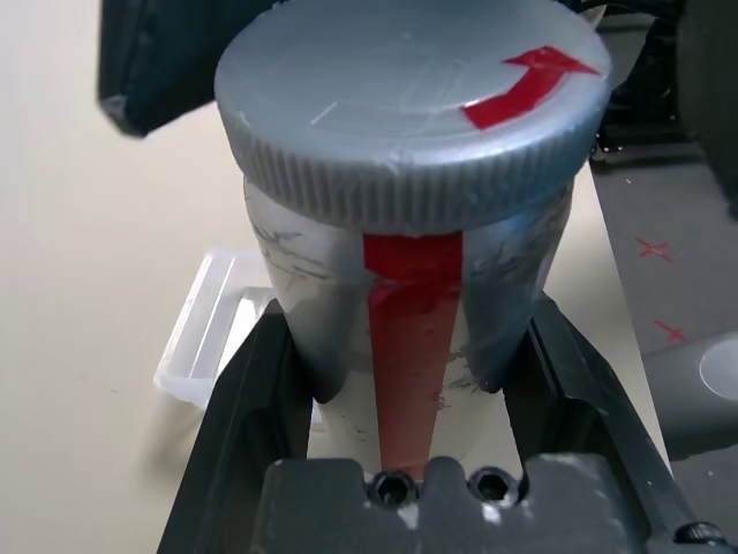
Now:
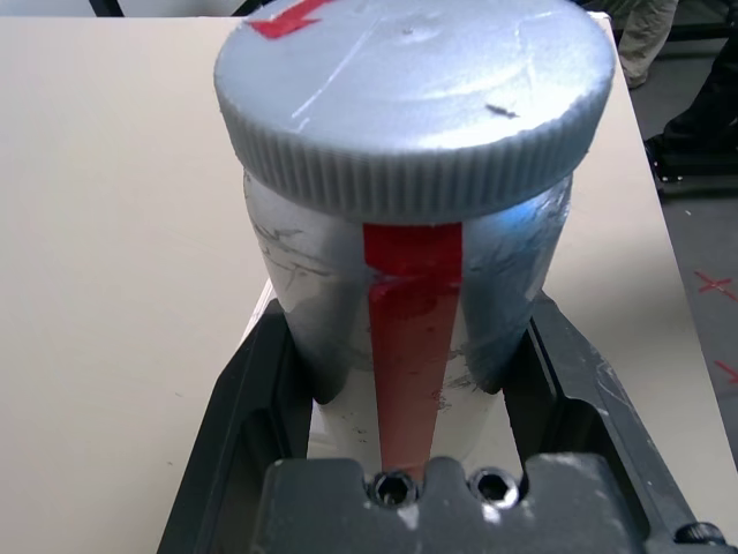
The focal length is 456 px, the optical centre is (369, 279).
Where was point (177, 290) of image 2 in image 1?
[114, 284]
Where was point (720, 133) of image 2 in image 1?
[655, 103]
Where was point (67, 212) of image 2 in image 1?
out of view
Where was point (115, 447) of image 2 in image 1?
[55, 453]
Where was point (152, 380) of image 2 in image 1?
[92, 380]
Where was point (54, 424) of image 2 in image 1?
out of view
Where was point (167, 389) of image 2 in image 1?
[109, 388]
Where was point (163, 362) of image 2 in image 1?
[103, 361]
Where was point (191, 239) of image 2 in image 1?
[128, 229]
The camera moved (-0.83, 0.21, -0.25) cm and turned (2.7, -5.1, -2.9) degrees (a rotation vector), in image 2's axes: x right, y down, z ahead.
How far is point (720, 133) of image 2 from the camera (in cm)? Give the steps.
Match in image 1: (655, 103)
Lens distortion: small
With the camera's turn undone = (655, 103) rotated by (-2.7, 5.1, 2.9) degrees = (718, 133)
Disparity in x = 718 - 720 = -2 px, too small to triangulate
Depth ≈ 126.9 cm
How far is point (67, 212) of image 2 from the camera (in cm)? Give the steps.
Match in image 1: out of view, so can't triangulate
Depth ≈ 37.1 cm
